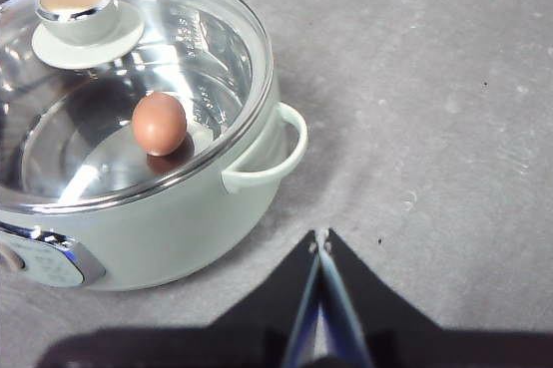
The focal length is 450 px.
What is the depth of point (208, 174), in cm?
27.8
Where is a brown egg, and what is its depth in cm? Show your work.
Location: (159, 122)
Edge pixels: (145, 96), (173, 152)
Span in the image = √((173 − 145)² + (152 − 96)²) = 63 px
Actual span ≈ 5.1 cm
Distance from the camera = focal length × actual span ÷ span in the image = 450 × 5.1 ÷ 63 = 36.4 cm
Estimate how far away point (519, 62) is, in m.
0.529
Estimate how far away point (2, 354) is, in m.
0.329
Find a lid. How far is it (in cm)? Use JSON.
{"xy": [193, 45], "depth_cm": 40.5}
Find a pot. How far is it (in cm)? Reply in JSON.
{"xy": [144, 224], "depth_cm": 27.5}
